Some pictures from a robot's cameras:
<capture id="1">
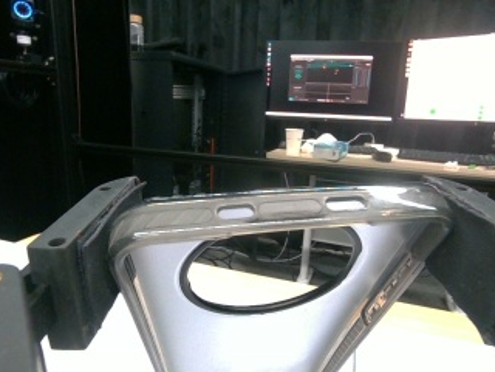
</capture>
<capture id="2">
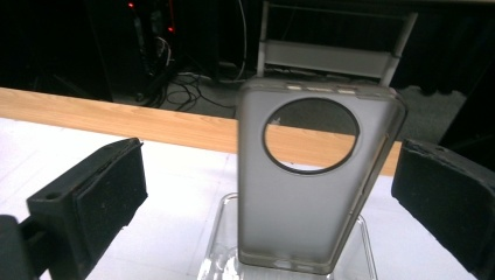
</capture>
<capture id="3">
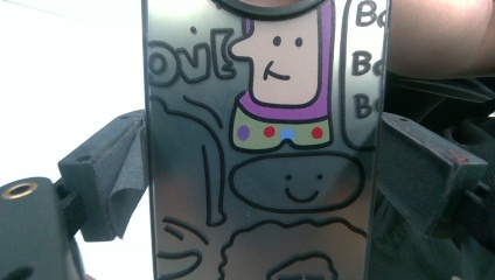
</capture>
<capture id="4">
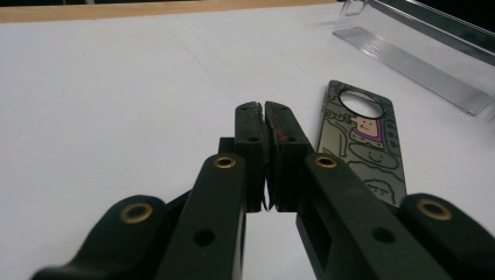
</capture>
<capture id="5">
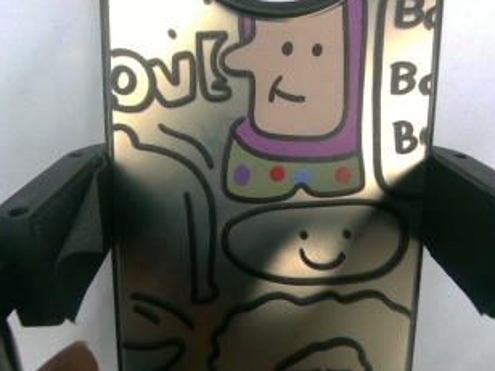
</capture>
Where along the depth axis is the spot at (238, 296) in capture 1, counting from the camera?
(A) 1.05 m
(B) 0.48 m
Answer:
(B)
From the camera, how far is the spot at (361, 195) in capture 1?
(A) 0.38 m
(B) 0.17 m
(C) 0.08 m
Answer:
(C)
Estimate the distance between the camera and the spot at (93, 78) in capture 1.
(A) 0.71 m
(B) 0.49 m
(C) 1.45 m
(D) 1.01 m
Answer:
(C)
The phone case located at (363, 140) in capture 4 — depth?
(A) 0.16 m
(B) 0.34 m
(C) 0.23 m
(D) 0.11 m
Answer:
(C)
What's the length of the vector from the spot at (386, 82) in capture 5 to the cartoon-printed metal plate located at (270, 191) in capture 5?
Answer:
0.04 m
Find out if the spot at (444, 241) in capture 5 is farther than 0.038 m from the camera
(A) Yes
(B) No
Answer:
(A)
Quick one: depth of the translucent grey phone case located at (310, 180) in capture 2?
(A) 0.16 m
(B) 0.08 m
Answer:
(A)
